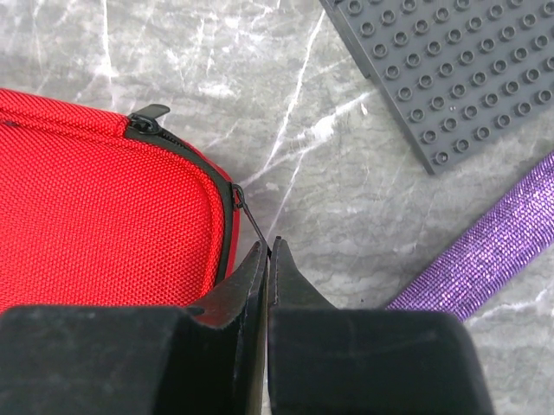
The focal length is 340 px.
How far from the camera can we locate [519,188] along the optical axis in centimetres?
21.9

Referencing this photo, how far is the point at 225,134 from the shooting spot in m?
0.234

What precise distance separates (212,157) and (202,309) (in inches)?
6.79

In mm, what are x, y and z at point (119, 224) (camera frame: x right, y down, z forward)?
(-74, 8, 152)

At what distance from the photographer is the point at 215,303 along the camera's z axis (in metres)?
0.079

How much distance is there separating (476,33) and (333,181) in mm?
134

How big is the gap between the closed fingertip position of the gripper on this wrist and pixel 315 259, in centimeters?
9.5

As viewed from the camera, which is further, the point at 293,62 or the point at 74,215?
the point at 293,62

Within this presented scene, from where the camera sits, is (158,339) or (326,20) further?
(326,20)

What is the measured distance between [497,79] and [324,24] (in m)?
0.121

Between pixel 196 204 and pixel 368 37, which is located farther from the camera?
pixel 368 37

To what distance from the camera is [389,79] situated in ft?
0.719

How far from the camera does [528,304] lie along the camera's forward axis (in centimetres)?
24.7

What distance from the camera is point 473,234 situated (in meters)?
0.218

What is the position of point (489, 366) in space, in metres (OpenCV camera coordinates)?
(0.151, 0.117, 0.246)

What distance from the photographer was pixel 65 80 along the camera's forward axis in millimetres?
228

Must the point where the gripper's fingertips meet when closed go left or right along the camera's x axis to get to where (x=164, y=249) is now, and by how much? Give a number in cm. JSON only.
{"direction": "left", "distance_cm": 4.8}

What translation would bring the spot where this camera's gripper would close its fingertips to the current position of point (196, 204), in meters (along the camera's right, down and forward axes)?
(-0.034, -0.019, 0.005)

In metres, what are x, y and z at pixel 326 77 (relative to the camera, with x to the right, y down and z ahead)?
(0.030, -0.090, 0.237)

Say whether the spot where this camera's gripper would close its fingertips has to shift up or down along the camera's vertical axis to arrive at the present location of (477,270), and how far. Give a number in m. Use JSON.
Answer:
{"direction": "down", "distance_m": 0.021}

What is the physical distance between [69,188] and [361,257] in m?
0.181

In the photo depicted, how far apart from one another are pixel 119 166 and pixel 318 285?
0.150m

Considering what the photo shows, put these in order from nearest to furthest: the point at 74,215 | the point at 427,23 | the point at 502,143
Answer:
the point at 74,215 < the point at 427,23 < the point at 502,143

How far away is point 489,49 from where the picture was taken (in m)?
0.219

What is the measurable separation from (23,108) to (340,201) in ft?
0.601

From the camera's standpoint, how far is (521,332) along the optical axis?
0.247m

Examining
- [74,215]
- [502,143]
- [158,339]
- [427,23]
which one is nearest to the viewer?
[158,339]
